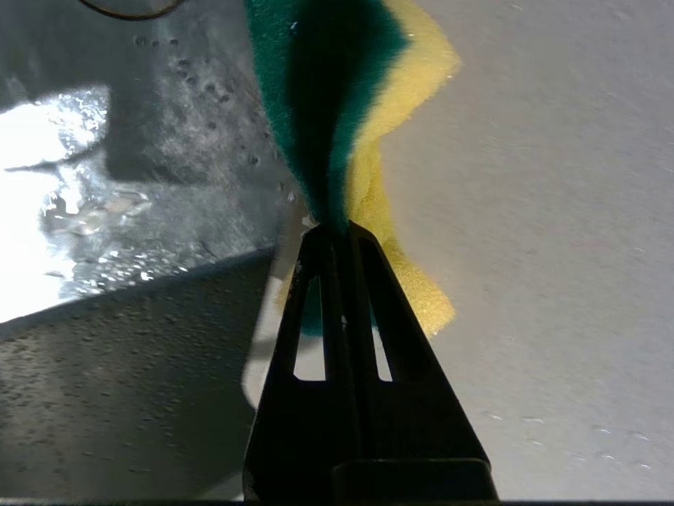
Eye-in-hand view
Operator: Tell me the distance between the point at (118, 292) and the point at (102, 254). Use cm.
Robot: 3.4 cm
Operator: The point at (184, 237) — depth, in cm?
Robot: 39.4 cm
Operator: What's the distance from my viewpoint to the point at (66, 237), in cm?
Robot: 33.2 cm
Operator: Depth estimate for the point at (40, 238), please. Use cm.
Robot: 32.1 cm
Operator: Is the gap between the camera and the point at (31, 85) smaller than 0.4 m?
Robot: Yep
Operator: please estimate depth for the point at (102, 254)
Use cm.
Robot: 35.1 cm
